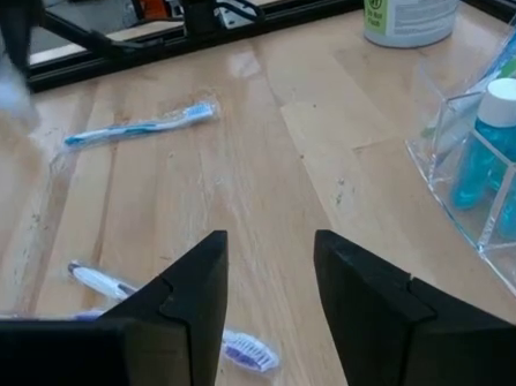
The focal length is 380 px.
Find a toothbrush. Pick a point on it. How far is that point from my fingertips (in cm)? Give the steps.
Where the fingertips would meet: pixel (270, 244), depth ≈ 10.9 cm
Toothbrush: pixel (199, 113), depth ≈ 42.3 cm
Ahead = object depth - fingertip depth = 42.3 - 10.9 = 31.4 cm
Right of the fingertips ≈ -5.0 cm
Down from the fingertips ≈ -9.4 cm
Straight-line distance = √(ahead² + right² + down²) = √(31.4² + (-5.0)² + (-9.4)²) = 33.2 cm
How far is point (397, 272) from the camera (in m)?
0.08
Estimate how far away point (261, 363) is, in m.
0.21
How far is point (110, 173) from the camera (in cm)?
39.1
